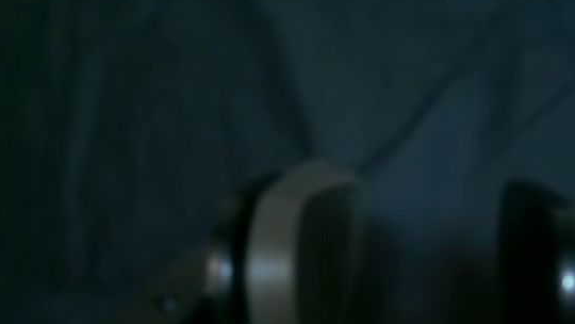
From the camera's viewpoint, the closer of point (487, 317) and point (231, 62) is point (487, 317).
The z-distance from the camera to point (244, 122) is 288mm.
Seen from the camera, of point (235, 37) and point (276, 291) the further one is point (235, 37).
